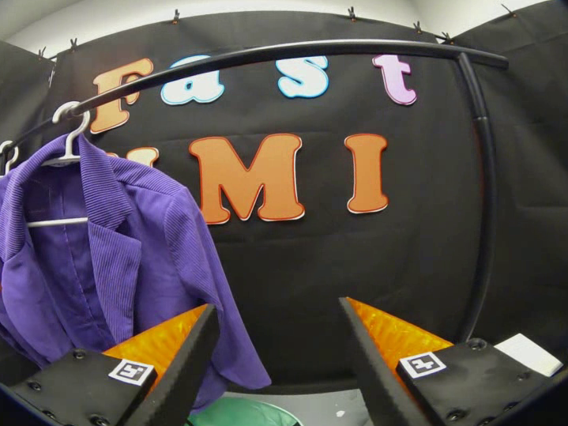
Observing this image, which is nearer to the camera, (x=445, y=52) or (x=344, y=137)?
(x=445, y=52)

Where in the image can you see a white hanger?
(67, 142)

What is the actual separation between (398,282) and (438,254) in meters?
0.220

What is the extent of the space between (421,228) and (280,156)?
2.063 feet

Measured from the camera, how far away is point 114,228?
0.302 meters

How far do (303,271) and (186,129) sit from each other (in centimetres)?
70.3

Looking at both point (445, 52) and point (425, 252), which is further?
point (425, 252)

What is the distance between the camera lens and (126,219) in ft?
1.096

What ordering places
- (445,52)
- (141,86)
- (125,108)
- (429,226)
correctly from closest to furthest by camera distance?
(445,52) < (141,86) < (125,108) < (429,226)

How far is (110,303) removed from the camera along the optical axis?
0.944 ft

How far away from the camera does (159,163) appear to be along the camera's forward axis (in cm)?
77.9

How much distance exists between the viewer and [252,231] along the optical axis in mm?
849

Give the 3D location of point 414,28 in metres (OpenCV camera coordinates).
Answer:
(0.733, -1.102, 0.866)

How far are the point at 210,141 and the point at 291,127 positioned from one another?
285 millimetres

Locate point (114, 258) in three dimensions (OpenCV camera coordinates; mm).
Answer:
(-237, 77, 294)

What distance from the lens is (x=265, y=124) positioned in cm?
81.6

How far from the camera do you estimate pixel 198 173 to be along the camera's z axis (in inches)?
31.53

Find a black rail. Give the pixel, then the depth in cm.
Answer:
(276, 56), 20.9 cm

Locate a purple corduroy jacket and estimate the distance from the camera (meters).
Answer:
(95, 262), 0.279 meters

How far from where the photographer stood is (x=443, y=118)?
0.864 meters
